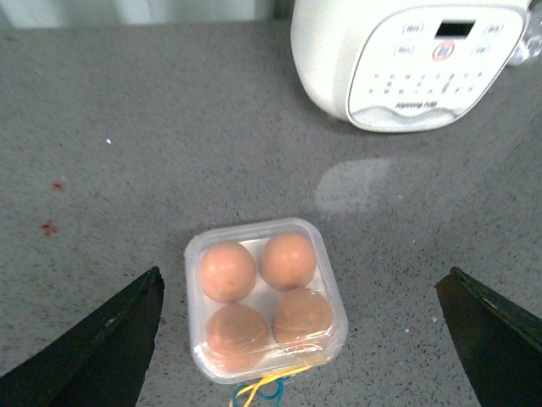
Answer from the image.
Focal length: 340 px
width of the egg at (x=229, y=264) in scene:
3.7 centimeters
